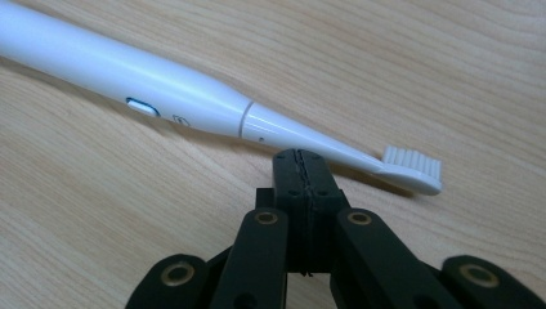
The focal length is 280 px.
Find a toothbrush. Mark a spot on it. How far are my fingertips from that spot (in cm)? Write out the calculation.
Where the fingertips would meet: at (294, 175), depth ~ 11.2 cm
Toothbrush: at (165, 90), depth ~ 11.6 cm
Forward = object depth - fingertip depth = 11.6 - 11.2 = 0.4 cm
Right of the fingertips ~ -5.3 cm
Down from the fingertips ~ -3.5 cm
Distance = sqrt(forward**2 + right**2 + down**2) = sqrt(0.4**2 + (-5.3)**2 + (-3.5)**2) = 6.4 cm
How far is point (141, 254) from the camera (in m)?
0.118
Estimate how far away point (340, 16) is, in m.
0.143
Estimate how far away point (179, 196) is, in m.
0.123
